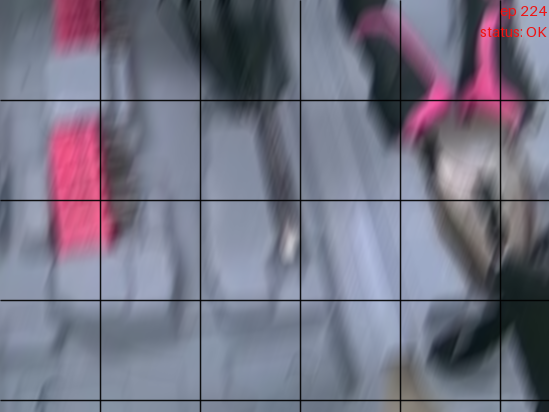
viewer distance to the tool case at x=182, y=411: 0.202 m
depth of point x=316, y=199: 0.216 m
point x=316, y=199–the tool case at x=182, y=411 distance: 0.070 m
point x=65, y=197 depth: 0.217 m
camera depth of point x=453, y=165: 0.218 m
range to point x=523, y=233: 0.212 m
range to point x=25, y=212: 0.215 m
